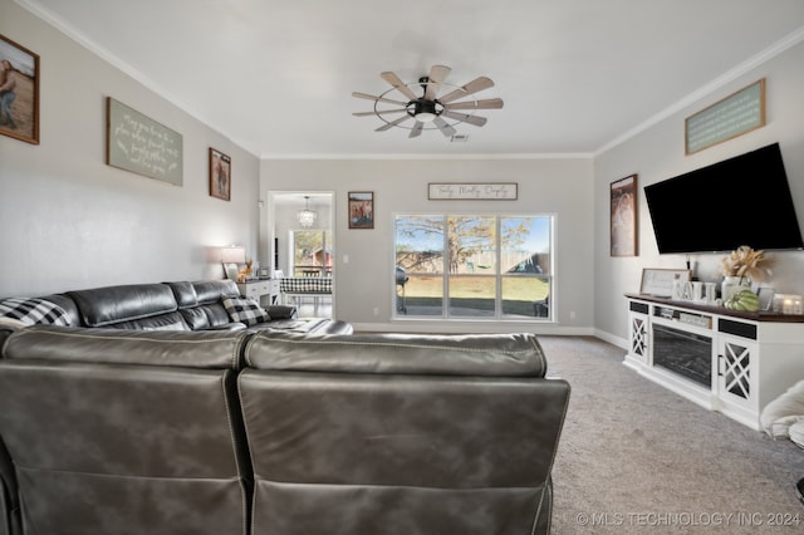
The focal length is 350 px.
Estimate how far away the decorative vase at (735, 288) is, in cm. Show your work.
Edge pixels: (720, 289), (752, 289)
Actual size ≈ 25.6 cm
Apparent size = 752 - 720 = 32 px
Depth = focal length × actual size / apparent size = 350 × 25.6 / 32 = 280.0 cm
